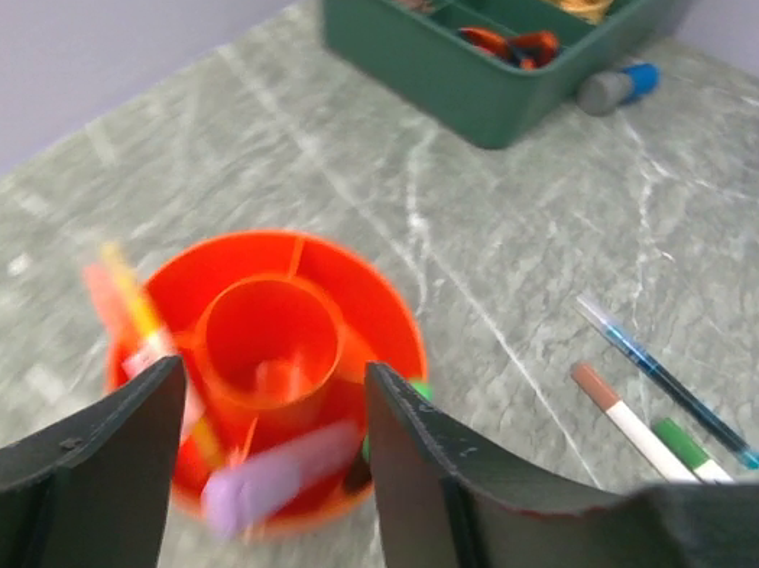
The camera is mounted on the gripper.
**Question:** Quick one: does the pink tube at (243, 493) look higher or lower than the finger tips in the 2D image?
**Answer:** Lower

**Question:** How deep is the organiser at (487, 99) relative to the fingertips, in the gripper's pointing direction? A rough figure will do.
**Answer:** ~0.31 m

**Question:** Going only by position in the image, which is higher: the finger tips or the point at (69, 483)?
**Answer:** The finger tips

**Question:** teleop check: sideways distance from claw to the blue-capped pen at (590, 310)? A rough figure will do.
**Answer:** 0.20 m right

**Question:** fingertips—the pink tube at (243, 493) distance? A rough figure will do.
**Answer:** ~0.09 m

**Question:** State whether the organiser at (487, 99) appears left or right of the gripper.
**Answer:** Right

